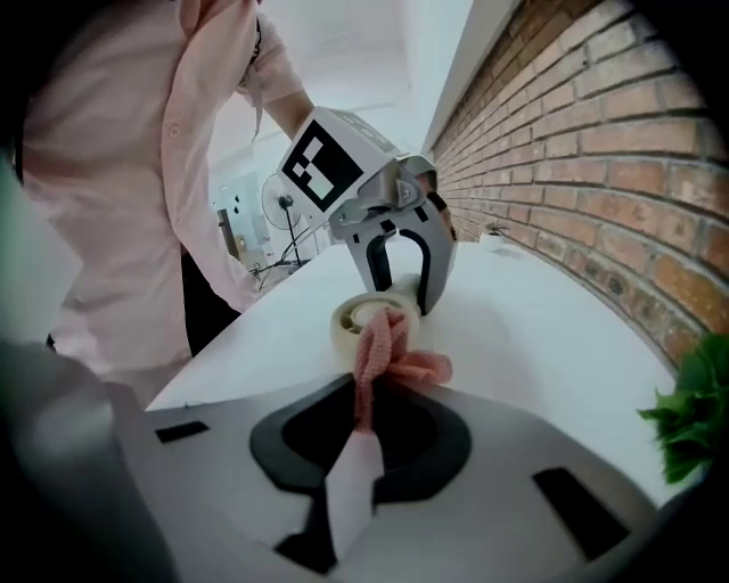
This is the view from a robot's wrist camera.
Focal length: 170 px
**nearer the camera? the point at x=522, y=312 or the point at x=451, y=144
Options: the point at x=522, y=312 | the point at x=451, y=144**
the point at x=522, y=312

**Tell me the distance from the camera to the point at x=243, y=179.
Options: 9.85 m | 2.25 m | 4.71 m | 20.57 m**
2.25 m

**Where along the depth axis is the point at x=343, y=369, counting from the camera?
Options: 0.21 m | 0.14 m**
0.14 m

**I need the actual distance from the point at x=259, y=218 to the point at x=522, y=312, not the on-screen one.
Options: 6.01 m | 3.32 m**
3.32 m

**distance from camera to the point at x=259, y=218?
Options: 5.35 m | 2.53 m | 1.20 m**
2.53 m

**The point at x=270, y=272 — depth?
Options: 3.83 m | 5.40 m | 7.62 m | 2.72 m**
2.72 m

